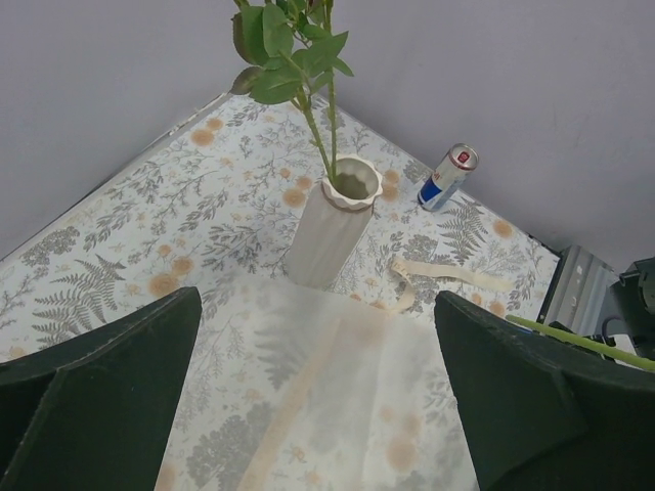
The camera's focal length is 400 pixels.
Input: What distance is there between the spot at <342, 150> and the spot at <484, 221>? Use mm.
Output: 309 mm.
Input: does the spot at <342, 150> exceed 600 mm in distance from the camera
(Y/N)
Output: Y.
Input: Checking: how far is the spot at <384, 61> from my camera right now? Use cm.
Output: 74.8 cm.
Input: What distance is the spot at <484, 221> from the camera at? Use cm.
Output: 77.8 cm.
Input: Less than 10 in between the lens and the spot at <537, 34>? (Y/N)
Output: N.
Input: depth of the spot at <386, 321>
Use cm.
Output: 63.6 cm.
